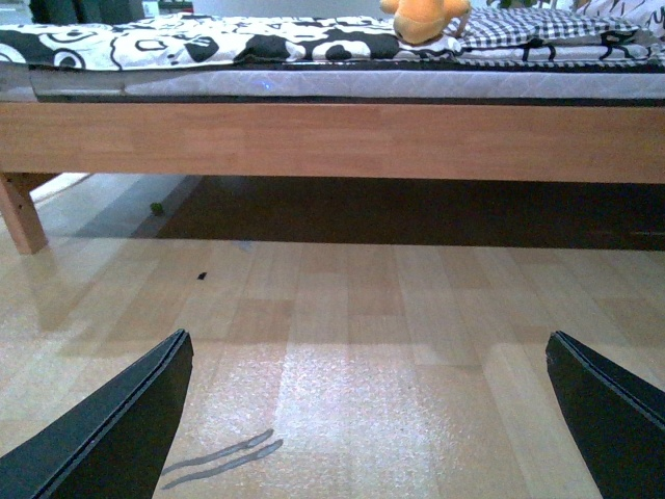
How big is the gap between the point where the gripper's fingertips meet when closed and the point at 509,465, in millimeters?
641

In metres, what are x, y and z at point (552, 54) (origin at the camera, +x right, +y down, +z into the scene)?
(0.484, -0.440, 0.902)

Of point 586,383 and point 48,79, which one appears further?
point 48,79

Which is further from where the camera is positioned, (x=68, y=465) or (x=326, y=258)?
(x=326, y=258)

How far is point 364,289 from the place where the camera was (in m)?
1.01

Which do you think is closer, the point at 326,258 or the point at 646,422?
the point at 646,422

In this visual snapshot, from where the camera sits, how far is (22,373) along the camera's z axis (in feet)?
2.55

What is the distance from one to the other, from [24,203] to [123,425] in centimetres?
132.3

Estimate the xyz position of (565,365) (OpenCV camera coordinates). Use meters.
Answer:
(0.053, 0.025, 0.093)

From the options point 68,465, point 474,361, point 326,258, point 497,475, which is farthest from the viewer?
point 326,258

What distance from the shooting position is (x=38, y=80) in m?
0.95

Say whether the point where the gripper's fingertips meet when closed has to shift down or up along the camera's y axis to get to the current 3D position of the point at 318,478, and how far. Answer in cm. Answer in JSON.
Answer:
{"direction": "down", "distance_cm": 30.4}

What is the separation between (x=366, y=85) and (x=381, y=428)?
70.3 cm

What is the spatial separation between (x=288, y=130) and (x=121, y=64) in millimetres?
404

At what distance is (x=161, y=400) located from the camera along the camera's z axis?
0.279 feet

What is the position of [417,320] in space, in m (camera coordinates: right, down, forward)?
(0.187, 0.147, 0.916)

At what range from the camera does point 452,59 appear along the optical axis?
35.74 inches

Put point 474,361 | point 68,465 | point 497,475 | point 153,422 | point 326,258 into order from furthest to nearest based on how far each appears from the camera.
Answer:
point 326,258 → point 474,361 → point 497,475 → point 153,422 → point 68,465

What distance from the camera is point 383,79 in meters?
0.91

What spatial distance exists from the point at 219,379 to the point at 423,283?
0.53 meters

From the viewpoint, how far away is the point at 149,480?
8.2 centimetres

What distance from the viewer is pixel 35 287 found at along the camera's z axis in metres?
1.01

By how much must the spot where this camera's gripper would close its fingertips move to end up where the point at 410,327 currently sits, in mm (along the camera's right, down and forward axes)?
(162, 137, 797)

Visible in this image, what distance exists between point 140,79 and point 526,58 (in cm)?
86.7

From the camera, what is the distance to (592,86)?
0.90 metres

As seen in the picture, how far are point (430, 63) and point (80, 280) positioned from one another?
3.258ft

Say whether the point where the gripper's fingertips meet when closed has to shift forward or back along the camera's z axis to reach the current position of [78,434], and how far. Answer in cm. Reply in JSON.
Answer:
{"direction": "back", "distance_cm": 3.4}
